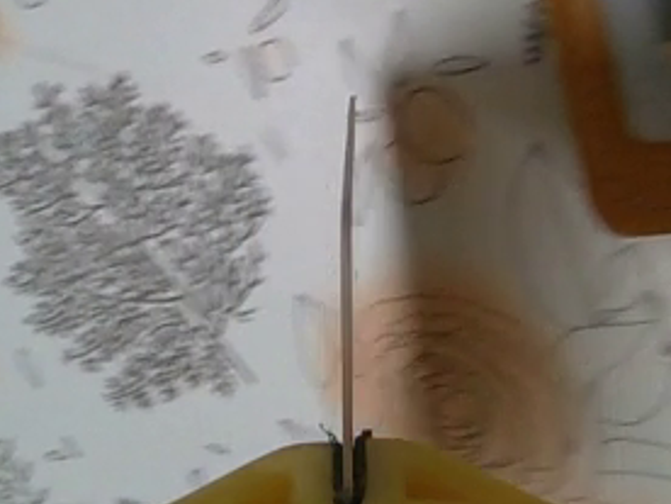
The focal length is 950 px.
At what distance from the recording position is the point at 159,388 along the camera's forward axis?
0.172 metres

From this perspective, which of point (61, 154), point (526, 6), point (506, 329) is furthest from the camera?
point (61, 154)

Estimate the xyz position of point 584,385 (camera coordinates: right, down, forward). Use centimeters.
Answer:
(3.4, 1.8, 13.3)

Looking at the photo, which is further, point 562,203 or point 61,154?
point 61,154

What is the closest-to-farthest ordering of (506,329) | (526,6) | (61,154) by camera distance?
1. (526,6)
2. (506,329)
3. (61,154)

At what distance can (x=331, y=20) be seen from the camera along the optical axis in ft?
0.411

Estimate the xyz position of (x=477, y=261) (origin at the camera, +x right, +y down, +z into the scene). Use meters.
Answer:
(0.019, 0.001, 0.132)

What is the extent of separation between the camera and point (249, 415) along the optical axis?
0.539 feet

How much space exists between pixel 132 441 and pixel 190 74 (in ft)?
0.247

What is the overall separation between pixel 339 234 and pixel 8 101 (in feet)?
0.208

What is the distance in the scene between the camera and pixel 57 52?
14.9 centimetres

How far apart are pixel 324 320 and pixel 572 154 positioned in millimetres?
48

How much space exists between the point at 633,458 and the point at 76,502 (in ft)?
0.373

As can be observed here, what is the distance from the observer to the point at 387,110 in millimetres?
127

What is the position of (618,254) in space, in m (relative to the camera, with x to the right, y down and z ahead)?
(0.036, 0.000, 0.122)

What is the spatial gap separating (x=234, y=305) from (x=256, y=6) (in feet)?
0.164

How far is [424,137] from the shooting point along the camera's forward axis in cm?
12.7

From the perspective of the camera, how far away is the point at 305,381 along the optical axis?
0.509 ft

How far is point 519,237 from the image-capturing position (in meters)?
0.127

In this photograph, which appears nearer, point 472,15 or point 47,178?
point 472,15

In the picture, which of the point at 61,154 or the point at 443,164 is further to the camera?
the point at 61,154

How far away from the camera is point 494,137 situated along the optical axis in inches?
4.82

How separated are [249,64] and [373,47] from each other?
2.0 centimetres
